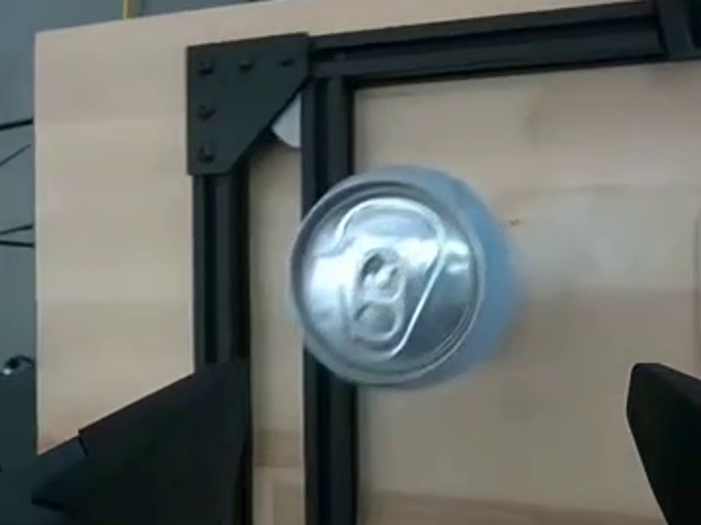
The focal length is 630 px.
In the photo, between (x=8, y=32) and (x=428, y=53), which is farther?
(x=8, y=32)

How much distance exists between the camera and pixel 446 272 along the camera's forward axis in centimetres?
16.4

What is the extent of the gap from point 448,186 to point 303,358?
0.157 metres

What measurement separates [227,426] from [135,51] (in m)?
0.286

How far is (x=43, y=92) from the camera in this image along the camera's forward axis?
0.352 meters

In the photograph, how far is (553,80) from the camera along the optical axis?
27.4cm

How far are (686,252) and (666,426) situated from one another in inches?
7.55

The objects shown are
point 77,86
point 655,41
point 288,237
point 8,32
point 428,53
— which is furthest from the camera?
point 8,32

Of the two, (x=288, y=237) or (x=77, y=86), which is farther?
(x=77, y=86)

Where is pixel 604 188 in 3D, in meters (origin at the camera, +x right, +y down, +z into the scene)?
(0.109, -0.032, 0.267)

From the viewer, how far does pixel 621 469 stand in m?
0.261

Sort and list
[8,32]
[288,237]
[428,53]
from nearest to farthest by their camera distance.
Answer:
[428,53]
[288,237]
[8,32]

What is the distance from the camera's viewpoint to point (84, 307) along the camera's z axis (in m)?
0.342

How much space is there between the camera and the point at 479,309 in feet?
0.533

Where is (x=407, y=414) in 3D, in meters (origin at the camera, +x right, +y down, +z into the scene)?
(0.027, 0.071, 0.291)

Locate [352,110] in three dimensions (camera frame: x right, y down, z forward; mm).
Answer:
(1, -70, 296)

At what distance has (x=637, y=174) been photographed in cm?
26.3

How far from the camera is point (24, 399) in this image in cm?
137.3

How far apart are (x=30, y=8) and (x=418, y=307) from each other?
5.202 ft

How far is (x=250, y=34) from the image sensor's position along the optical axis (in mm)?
315

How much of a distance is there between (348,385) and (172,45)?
0.192 metres

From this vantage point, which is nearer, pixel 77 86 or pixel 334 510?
pixel 334 510

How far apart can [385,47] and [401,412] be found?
16.5 cm
